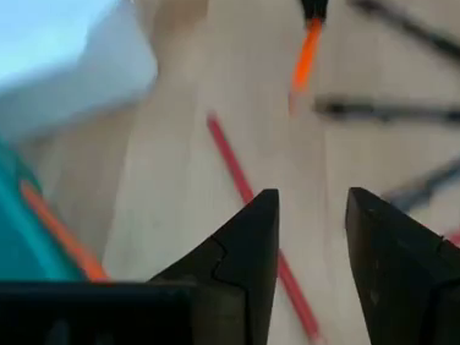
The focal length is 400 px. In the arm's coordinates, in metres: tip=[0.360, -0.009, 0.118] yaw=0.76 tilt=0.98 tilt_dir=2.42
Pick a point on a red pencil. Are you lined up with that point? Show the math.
Red pencil: pixel (299, 300)
Spot straight below the gripper: (328, 312)
Offset right in the picture ~ -0.014 m
Offset up in the picture ~ 0.007 m
Picture right, in the arm's axes = (cos(yaw), sin(yaw)) = (cos(0.76), sin(0.76)) = (0.725, 0.689)
Picture up, in the arm's axes = (-sin(yaw), cos(yaw)) = (-0.689, 0.725)
Move = offset right * picture right + offset up * picture up = -0.014 * (0.725, 0.689) + 0.007 * (-0.689, 0.725) = (-0.015, -0.005) m
New position = tip + move = (0.360, -0.009) + (-0.015, -0.005) = (0.345, -0.014) m
Length of the move = sqrt((-0.015)**2 + (-0.005)**2) = 0.016 m
Lined up (within 0.02 m)? 0.016 < 0.02, so yes
